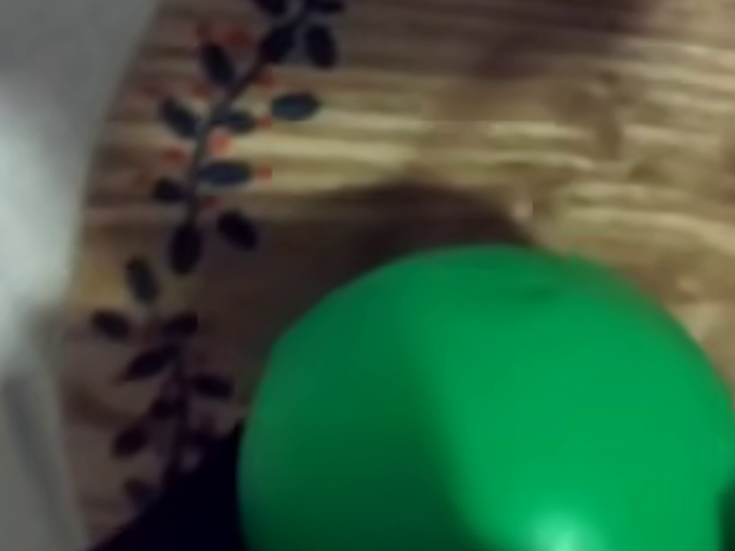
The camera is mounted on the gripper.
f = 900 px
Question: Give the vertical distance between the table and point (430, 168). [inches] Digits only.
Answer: 0.0

